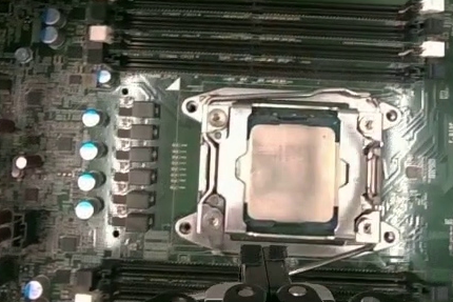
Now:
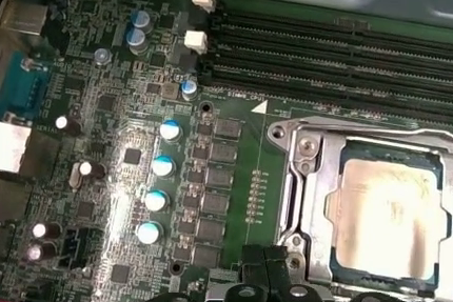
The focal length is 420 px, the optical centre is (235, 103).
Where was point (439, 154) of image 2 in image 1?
[338, 110]
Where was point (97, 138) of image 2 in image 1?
[31, 131]
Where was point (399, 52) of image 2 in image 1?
[301, 15]
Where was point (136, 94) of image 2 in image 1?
[60, 86]
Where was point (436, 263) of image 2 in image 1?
[336, 206]
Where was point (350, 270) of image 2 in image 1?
[261, 221]
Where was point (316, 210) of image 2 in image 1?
[229, 173]
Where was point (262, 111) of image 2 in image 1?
[176, 88]
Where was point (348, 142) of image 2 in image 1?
[254, 109]
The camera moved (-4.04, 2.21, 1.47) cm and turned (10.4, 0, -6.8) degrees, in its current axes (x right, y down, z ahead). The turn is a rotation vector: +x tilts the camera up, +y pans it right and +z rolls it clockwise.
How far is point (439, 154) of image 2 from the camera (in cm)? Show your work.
Match in image 1: (338, 110)
Lens distortion: small
Corrected for the turn = (338, 110) rotated by (-10.4, 0, 6.8) degrees = (334, 200)
Shift in x = 334 - 439 = -105 px
Pixels from centre = 334 - 235 = 99 px
Depth = (focal length · move right - pixels from centre · move ahead) / shift = (420 · (-4.04) - 99 · 1.47) / (-105) = (-1696.8 - 145.53) / (-105) = -1842.33 / (-105) = 17.5 cm
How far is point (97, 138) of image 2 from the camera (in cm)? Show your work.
Match in image 1: (31, 131)
Lens distortion: small
Corrected for the turn = (31, 131) rotated by (-10.4, 0, 6.8) degrees = (20, 184)
Shift in x = 20 - 97 = -77 px
Pixels from centre = 20 - 235 = -215 px
Depth = (focal length · move right - pixels from centre · move ahead) / shift = (420 · (-4.04) - (-215) · 1.47) / (-77) = (-1696.8 - (-316.05)) / (-77) = -1380.75 / (-77) = 17.9 cm
